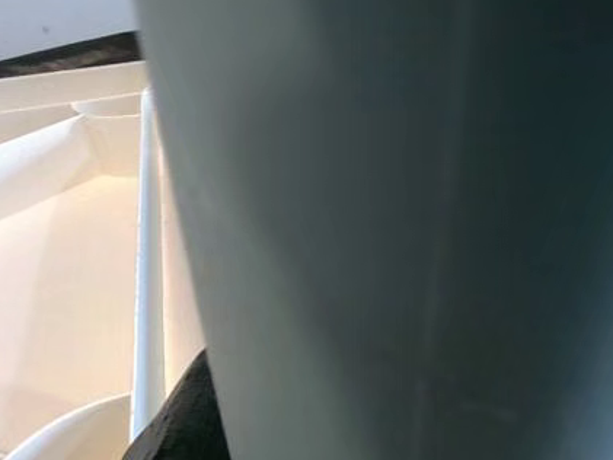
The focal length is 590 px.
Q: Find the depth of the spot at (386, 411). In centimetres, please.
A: About 5 cm
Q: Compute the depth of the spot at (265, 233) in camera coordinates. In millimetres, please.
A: About 50 mm
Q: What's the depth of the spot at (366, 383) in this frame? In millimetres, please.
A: About 52 mm
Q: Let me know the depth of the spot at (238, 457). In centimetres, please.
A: About 6 cm
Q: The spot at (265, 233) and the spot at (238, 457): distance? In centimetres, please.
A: About 3 cm
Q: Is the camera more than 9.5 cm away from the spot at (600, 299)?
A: No
